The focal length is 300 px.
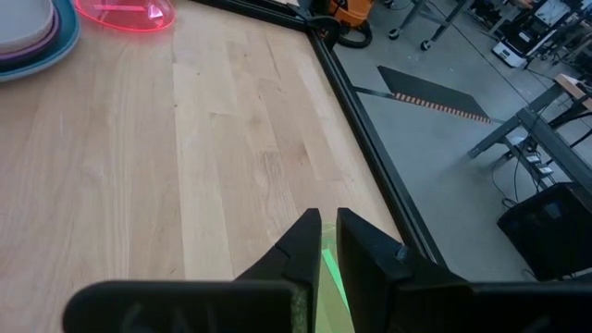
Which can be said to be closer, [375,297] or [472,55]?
[375,297]

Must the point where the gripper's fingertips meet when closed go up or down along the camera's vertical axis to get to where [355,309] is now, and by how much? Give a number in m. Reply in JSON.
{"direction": "down", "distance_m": 0.020}

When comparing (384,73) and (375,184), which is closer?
(375,184)

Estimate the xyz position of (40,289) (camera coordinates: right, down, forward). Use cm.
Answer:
(-20.2, 9.6, 23.3)

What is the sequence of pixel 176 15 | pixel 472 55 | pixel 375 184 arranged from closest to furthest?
pixel 375 184 < pixel 176 15 < pixel 472 55

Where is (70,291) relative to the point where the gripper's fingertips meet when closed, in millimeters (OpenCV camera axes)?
(-194, 82, 130)

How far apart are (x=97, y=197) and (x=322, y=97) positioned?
40.0 cm

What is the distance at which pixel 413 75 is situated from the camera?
3.04 metres

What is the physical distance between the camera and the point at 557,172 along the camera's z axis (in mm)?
2262

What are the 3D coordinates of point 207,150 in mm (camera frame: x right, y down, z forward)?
(-114, -23, 380)

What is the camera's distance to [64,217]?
0.881 feet

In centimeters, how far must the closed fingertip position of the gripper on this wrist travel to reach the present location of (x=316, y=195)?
30.3

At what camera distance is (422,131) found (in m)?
2.44

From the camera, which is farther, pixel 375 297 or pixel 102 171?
pixel 102 171

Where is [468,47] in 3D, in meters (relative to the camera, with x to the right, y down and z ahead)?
(2.608, -1.833, 4.505)

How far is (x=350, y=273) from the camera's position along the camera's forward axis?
8.5 centimetres

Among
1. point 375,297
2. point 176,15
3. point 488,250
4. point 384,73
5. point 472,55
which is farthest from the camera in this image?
point 472,55

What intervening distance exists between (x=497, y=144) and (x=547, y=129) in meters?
0.51

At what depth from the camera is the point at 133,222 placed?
29.1 cm

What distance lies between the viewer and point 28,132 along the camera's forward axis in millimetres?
300

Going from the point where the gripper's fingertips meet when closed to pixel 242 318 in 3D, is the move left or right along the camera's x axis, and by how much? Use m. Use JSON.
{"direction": "left", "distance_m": 0.017}

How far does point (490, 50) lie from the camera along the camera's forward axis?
16.015 ft

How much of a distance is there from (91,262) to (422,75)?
3.41 m

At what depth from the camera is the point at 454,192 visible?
2.10m

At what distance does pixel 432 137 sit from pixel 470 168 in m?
0.39

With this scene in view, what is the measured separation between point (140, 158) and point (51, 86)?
13.6 centimetres

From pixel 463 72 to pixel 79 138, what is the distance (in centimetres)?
431.8
